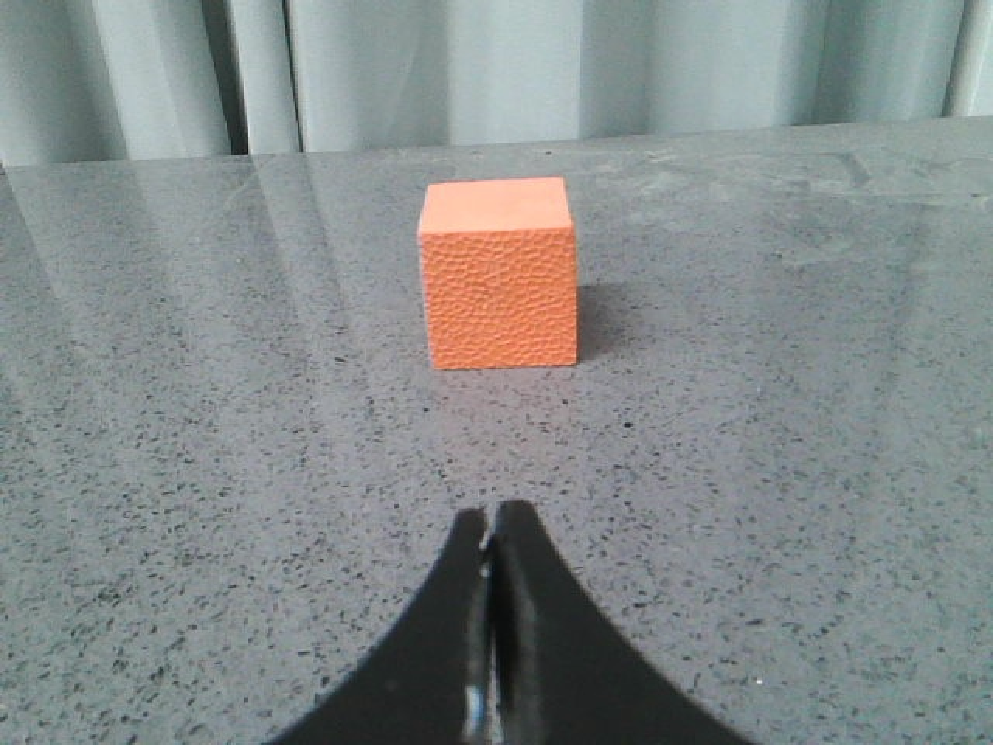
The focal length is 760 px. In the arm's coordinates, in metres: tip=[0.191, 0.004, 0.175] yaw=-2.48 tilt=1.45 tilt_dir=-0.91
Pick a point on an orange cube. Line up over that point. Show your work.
Orange cube: at (498, 291)
Where the gripper would land: below the picture
Offset right in the picture ≈ -0.002 m
Offset up in the picture ≈ 0.183 m
Picture right, in the arm's axes = (cos(yaw), sin(yaw)) = (cos(-2.48), sin(-2.48)) = (-0.789, -0.614)
Picture up, in the arm's axes = (-sin(yaw), cos(yaw)) = (0.614, -0.789)
Move = offset right × picture right + offset up × picture up = -0.002 × (-0.789, -0.614) + 0.183 × (0.614, -0.789) = (0.114, -0.143) m
Goal = tip + move = (0.191, 0.004) + (0.114, -0.143) = (0.305, -0.139) m
Distance to move = √(0.114² + (-0.143)²) = 0.183 m
Already lined up (within 0.02 m)? 0.183 ≥ 0.02, so no
